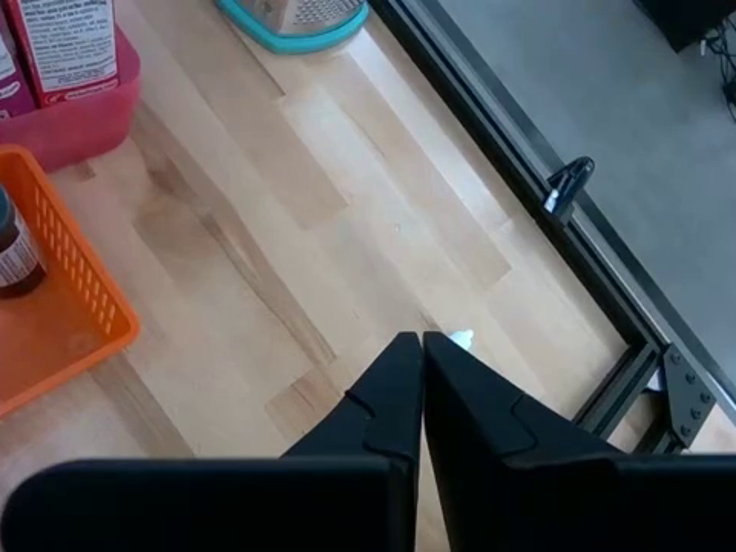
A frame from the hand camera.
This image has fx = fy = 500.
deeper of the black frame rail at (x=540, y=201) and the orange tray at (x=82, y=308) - the black frame rail
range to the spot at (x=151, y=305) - 11.6 in
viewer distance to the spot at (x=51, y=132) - 10.4 in
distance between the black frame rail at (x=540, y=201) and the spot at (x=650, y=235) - 65.5 in
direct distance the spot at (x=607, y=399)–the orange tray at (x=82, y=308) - 14.1 in
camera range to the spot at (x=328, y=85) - 15.5 in
